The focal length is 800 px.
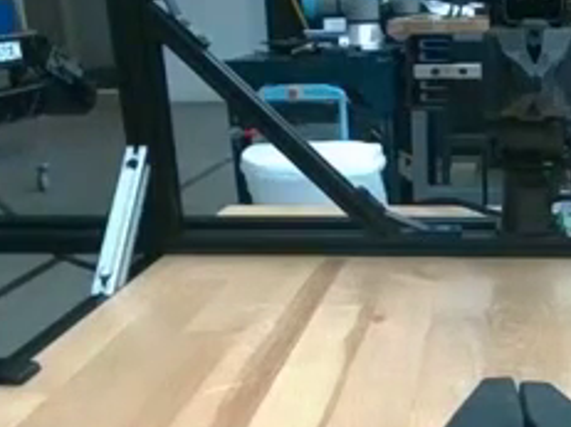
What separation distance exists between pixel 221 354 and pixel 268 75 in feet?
6.589

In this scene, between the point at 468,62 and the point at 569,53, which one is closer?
the point at 569,53

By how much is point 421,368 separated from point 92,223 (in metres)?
0.455

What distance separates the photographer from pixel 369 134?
2.492 metres

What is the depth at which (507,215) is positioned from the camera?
2.426 feet

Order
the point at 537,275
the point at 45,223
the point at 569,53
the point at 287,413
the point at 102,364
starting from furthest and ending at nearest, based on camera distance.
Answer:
1. the point at 45,223
2. the point at 537,275
3. the point at 102,364
4. the point at 569,53
5. the point at 287,413

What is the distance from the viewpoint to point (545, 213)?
726 mm

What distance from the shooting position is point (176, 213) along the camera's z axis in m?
0.817

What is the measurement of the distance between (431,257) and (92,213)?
0.401 metres

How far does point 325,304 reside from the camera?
654 mm

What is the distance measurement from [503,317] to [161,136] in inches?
14.57

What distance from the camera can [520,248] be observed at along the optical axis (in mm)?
728

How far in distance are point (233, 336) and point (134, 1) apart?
331 millimetres

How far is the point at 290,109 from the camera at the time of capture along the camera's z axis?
2.363 metres

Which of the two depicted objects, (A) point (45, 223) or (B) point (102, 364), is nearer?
(B) point (102, 364)

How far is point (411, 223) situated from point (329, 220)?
9.3cm

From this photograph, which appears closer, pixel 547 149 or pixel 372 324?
pixel 372 324

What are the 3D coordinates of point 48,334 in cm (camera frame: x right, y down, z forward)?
(-17.5, 9.4, 65.0)

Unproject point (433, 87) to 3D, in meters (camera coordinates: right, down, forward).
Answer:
(0.114, -0.095, 0.609)

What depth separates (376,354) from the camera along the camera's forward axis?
55.6 centimetres

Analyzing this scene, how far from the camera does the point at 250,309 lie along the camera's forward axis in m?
0.656

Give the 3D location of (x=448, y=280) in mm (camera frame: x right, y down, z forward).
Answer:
(143, 58, 687)

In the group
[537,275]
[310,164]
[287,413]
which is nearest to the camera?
[287,413]
